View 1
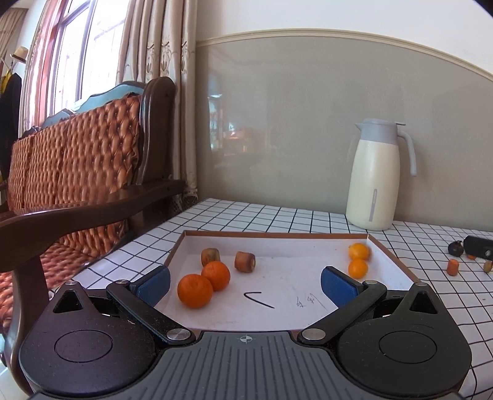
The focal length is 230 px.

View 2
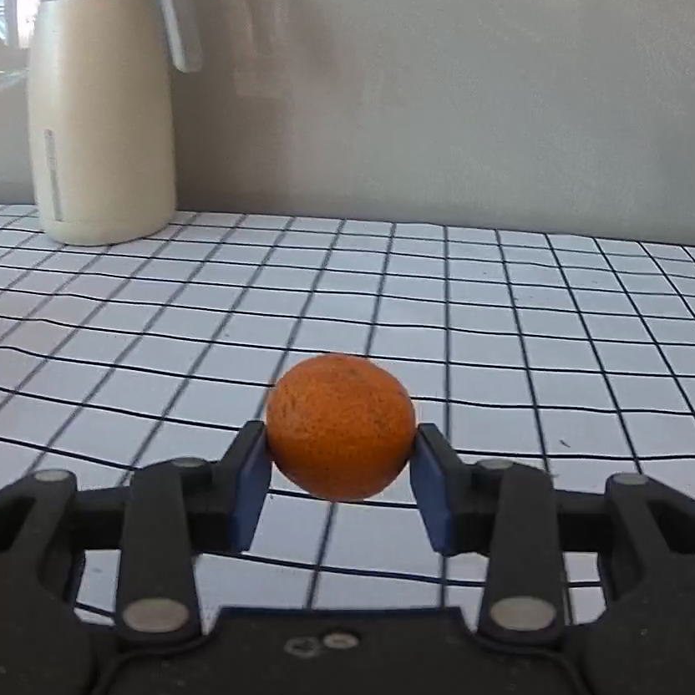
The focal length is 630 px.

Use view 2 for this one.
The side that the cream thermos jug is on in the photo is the left.
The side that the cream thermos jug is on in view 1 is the right.
